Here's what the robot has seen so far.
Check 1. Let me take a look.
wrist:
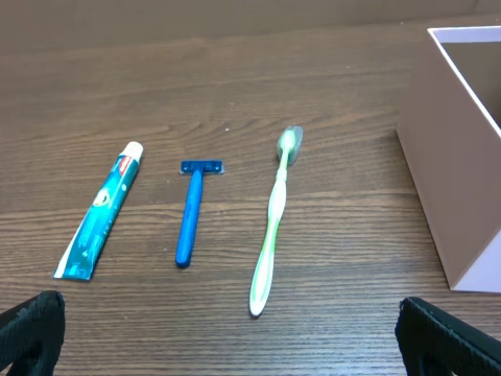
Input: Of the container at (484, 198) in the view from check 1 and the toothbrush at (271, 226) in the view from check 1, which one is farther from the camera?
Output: The toothbrush.
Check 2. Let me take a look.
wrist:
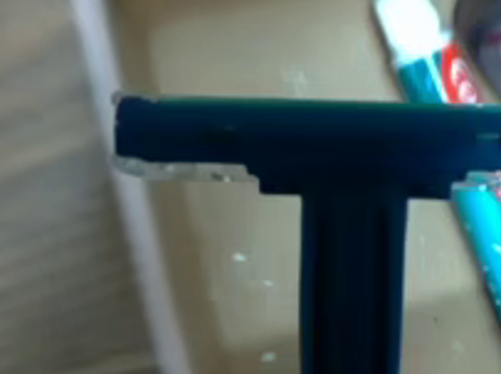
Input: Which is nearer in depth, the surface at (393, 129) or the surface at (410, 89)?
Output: The surface at (393, 129).
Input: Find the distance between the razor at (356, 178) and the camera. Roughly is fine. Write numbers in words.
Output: Seven centimetres.
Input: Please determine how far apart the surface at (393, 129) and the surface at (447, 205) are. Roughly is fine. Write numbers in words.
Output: Twenty-one centimetres.
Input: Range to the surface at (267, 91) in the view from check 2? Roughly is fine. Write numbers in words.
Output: Twenty-seven centimetres.
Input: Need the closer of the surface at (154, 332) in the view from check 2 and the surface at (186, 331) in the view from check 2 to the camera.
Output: The surface at (186, 331) in the view from check 2.
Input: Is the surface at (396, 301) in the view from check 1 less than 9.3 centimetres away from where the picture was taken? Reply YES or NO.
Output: NO.
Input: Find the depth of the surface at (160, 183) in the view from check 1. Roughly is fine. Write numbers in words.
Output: Thirty-two centimetres.
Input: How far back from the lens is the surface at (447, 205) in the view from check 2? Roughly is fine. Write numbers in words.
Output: Twenty-seven centimetres.
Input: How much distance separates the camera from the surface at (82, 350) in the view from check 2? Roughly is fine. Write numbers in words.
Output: Twenty-seven centimetres.
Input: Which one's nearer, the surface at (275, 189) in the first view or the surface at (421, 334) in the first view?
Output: The surface at (421, 334) in the first view.
